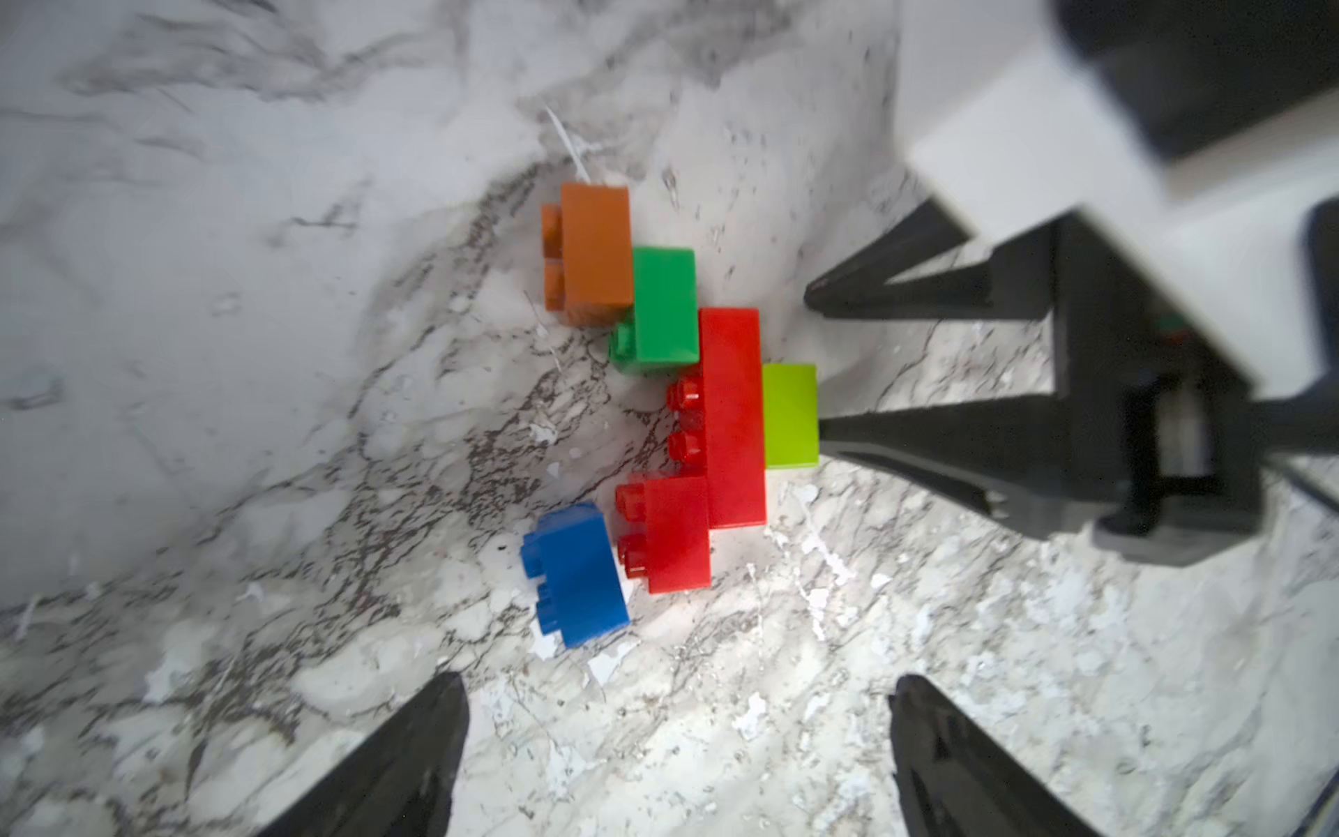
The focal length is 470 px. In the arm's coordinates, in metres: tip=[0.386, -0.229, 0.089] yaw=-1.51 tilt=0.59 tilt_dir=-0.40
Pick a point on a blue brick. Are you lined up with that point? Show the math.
Blue brick: pixel (569, 573)
Spot straight below the gripper: (636, 626)
Offset right in the picture ≈ -0.019 m
Offset up in the picture ≈ 0.015 m
Picture right, in the arm's axes = (cos(yaw), sin(yaw)) = (cos(-1.51), sin(-1.51)) = (0.061, -0.998)
Picture up, in the arm's axes = (-sin(yaw), cos(yaw)) = (0.998, 0.061)
Move = offset right × picture right + offset up × picture up = -0.019 × (0.061, -0.998) + 0.015 × (0.998, 0.061) = (0.014, 0.020) m
Goal = tip + move = (0.386, -0.229) + (0.014, 0.020) = (0.400, -0.209) m
Length of the move = √(0.014² + 0.020²) = 0.024 m
Lined up (within 0.02 m)? 0.024 ≥ 0.02, so no
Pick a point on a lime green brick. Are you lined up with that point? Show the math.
Lime green brick: pixel (778, 381)
Spot straight below the gripper: (636, 626)
Offset right in the picture ≈ 0.045 m
Offset up in the picture ≈ 0.066 m
Picture right, in the arm's axes = (cos(yaw), sin(yaw)) = (cos(-1.51), sin(-1.51)) = (0.061, -0.998)
Picture up, in the arm's axes = (-sin(yaw), cos(yaw)) = (0.998, 0.061)
Move = offset right × picture right + offset up × picture up = 0.045 × (0.061, -0.998) + 0.066 × (0.998, 0.061) = (0.069, -0.041) m
Goal = tip + move = (0.386, -0.229) + (0.069, -0.041) = (0.455, -0.270) m
Length of the move = √(0.069² + (-0.041)²) = 0.080 m
Lined up (within 0.02 m)? 0.080 ≥ 0.02, so no
